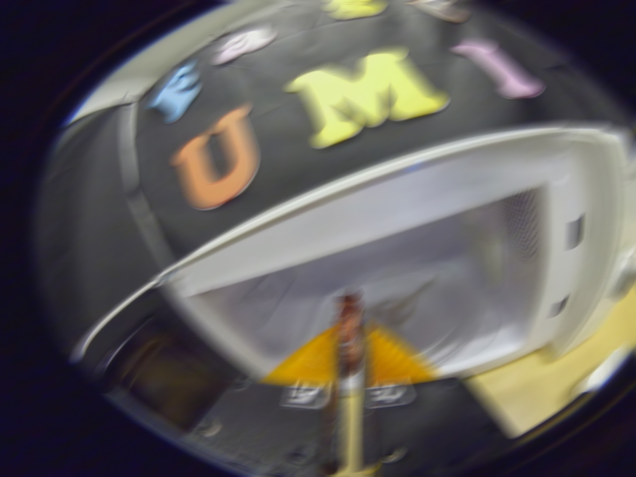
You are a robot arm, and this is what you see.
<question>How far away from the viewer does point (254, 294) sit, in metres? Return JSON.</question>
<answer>{"result_m": 0.241}</answer>
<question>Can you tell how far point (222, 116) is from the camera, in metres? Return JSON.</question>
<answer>{"result_m": 0.517}</answer>
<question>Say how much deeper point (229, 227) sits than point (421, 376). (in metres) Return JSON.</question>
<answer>{"result_m": 0.532}</answer>
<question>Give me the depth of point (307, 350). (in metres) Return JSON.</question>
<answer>{"result_m": 0.098}</answer>
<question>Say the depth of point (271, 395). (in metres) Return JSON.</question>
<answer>{"result_m": 0.053}</answer>
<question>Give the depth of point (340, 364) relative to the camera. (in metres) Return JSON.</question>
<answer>{"result_m": 0.083}</answer>
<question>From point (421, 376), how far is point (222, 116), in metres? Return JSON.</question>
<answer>{"result_m": 0.764}</answer>
